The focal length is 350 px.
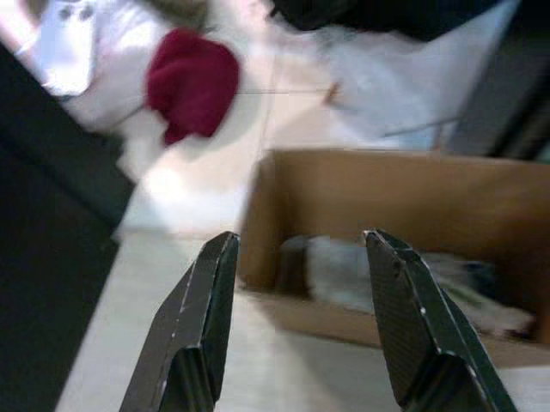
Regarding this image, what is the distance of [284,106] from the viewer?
1.060 metres

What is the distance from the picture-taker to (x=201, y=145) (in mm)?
1023

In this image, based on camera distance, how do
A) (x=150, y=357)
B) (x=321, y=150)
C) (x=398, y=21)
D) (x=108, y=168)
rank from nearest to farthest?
(x=150, y=357) → (x=321, y=150) → (x=398, y=21) → (x=108, y=168)

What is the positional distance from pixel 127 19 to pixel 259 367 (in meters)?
0.952

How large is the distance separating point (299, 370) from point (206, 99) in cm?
73.0

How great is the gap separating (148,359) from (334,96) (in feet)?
3.437

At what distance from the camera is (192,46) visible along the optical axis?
37.08 inches

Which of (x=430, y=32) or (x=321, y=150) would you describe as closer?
(x=321, y=150)

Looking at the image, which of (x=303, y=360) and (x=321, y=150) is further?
(x=303, y=360)

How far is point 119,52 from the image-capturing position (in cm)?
94.0

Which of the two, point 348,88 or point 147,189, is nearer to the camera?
point 348,88

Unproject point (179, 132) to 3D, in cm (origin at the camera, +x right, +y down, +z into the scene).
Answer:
(-29.2, -20.7, 102.9)

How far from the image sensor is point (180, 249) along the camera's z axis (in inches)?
34.02

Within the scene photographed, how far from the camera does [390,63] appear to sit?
652 mm

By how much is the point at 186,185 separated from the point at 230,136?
0.200 meters

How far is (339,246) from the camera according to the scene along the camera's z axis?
65.6 centimetres

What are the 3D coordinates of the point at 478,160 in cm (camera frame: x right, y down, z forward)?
(23.8, -5.0, 41.4)

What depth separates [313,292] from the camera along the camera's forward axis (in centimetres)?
55.5

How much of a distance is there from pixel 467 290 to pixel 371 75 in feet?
1.432

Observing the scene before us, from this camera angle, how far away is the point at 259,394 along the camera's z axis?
695mm

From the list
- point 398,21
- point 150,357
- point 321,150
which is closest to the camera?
point 150,357

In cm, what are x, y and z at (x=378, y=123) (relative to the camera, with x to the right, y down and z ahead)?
(22.3, -17.7, 77.7)
